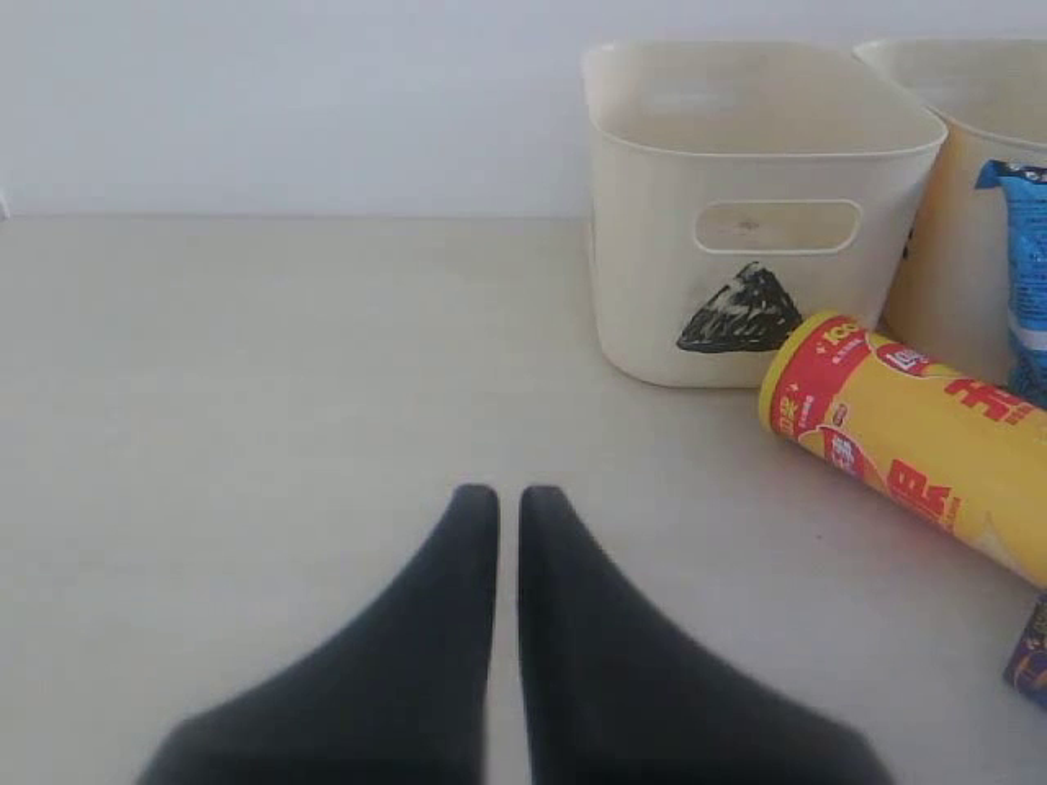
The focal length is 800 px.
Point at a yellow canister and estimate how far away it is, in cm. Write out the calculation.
Location: (916, 444)
Edge pixels: (894, 501), (966, 378)
Apparent span = sqrt((966 - 894)^2 + (501 - 378)^2) = 143 px
True span ≈ 6.2 cm
Distance = focal length * true span / apparent span = 800 * 6.2 / 143 = 34.7 cm
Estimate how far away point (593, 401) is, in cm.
46.4
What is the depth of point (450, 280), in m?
0.589
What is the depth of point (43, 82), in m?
0.626
